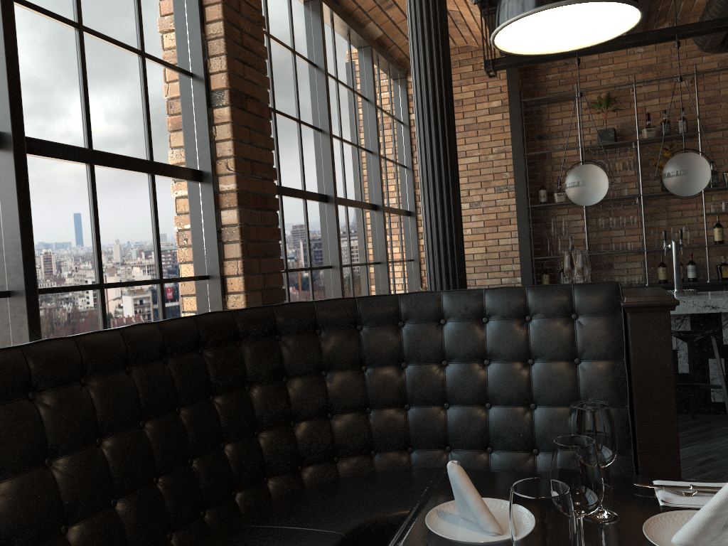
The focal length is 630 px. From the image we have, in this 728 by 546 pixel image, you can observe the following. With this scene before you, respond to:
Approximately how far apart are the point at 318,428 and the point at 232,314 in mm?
573

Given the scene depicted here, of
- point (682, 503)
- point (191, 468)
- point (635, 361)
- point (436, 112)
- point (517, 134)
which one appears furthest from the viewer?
point (517, 134)

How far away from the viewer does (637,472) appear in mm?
2445

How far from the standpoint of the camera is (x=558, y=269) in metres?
7.15

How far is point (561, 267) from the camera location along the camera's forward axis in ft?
22.7

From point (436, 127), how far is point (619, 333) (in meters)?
1.32

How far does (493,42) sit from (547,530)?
0.92m

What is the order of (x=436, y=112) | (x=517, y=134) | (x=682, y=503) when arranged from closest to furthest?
1. (x=682, y=503)
2. (x=436, y=112)
3. (x=517, y=134)

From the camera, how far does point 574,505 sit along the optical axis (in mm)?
1105

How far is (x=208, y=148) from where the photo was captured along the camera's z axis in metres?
3.33

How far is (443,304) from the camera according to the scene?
2.67 metres

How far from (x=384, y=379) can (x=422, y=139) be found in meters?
1.22

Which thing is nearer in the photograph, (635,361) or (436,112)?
(635,361)

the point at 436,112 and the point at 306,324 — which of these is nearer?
the point at 306,324

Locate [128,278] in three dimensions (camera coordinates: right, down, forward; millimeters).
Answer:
(-1042, 24, 2788)

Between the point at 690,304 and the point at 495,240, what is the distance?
2.61m

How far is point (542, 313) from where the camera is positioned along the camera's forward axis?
253 centimetres

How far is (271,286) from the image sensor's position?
3602 mm

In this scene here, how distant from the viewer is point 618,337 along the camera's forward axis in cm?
242

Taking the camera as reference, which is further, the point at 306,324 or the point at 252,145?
the point at 252,145

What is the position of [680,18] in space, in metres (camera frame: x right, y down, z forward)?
(3.34, -2.68, 6.66)

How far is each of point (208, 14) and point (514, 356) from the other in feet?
7.72

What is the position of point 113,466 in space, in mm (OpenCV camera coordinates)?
(-704, 542, 1771)
